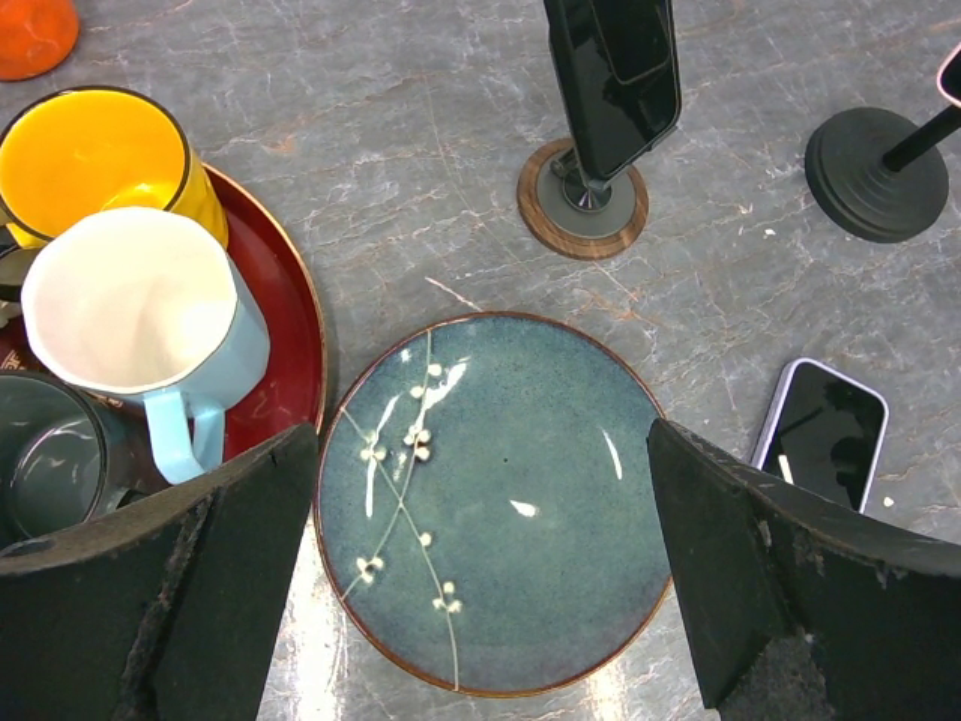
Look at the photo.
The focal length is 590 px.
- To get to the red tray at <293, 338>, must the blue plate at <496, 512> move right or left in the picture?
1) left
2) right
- 1
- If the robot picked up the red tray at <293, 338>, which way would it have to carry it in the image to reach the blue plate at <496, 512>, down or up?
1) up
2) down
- 2
